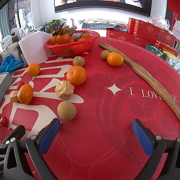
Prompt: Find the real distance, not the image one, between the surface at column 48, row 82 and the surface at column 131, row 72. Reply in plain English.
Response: ~185 millimeters

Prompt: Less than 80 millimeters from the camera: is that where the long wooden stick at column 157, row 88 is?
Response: No.

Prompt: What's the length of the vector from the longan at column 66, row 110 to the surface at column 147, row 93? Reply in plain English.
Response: Around 146 millimeters, point to point.

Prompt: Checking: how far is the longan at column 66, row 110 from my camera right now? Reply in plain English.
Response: Depth: 103 millimeters.

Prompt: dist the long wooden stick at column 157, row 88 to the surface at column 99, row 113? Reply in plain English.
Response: That's roughly 128 millimeters.

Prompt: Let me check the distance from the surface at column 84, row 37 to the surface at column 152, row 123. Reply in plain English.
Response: Just about 285 millimeters.

